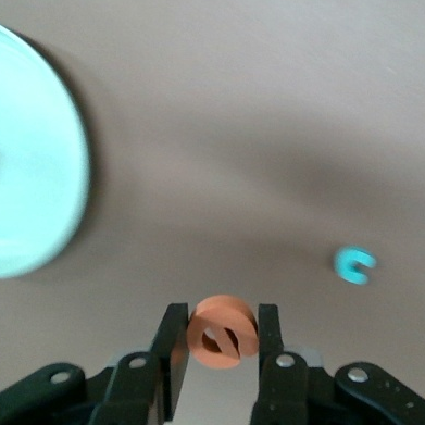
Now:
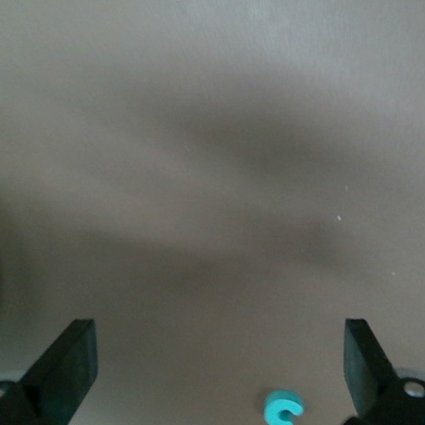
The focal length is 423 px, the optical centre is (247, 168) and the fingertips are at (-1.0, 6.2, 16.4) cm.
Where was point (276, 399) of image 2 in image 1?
[346, 250]
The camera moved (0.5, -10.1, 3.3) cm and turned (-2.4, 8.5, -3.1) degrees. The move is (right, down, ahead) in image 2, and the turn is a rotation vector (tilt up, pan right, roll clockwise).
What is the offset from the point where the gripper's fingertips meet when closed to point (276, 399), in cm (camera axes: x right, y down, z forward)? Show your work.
In image 1: (346, 250)
Lens distortion: small
Corrected for the turn = (346, 250) rotated by (2.4, -8.5, 3.1) degrees = (277, 234)
Disparity in y = 234 - 399 = -165 px
Pixels from centre = 234 - 168 = 66 px
Depth = (focal length × move down - pixels from centre × move ahead) / disparity = (423 × (-10.1) - 66 × 3.3) / (-165) = (-4272.3 - 217.8) / (-165) = -4490.1 / (-165) = 27.2 cm
Right of the camera ≈ 1.8 cm
Down from the camera ≈ 15.0 cm
From the fingertips = (right, down, depth) - fingertips = (1.8, 15.0, 27.2) - (-1.0, 6.2, 16.4) = (2.8, 8.8, 10.8) cm
If I closed now, would that point be between the fingertips? no
